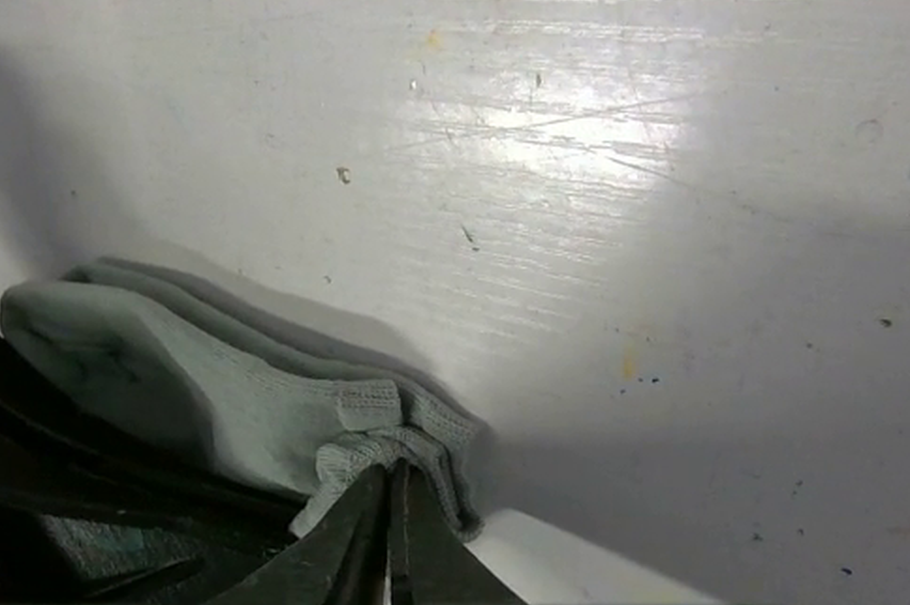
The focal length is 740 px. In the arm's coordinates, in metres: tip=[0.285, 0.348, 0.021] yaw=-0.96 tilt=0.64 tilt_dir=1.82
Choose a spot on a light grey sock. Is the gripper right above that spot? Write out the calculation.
Light grey sock: pixel (136, 367)
Where the gripper would land: (419, 456)
Gap right in the image ≈ -0.073 m
Gap up in the image ≈ 0.001 m
Image right, in the arm's axes = (cos(yaw), sin(yaw)) = (cos(-0.96), sin(-0.96)) = (0.574, -0.819)
Image up, in the arm's axes = (-sin(yaw), cos(yaw)) = (0.819, 0.574)
Move = gap right × image right + gap up × image up = -0.073 × (0.574, -0.819) + 0.001 × (0.819, 0.574) = (-0.041, 0.060) m
New position = tip + move = (0.285, 0.348) + (-0.041, 0.060) = (0.244, 0.408) m
Length of the move = √((-0.041)² + 0.060²) = 0.073 m
Lined up (within 0.02 m)? 0.073 ≥ 0.02, so no
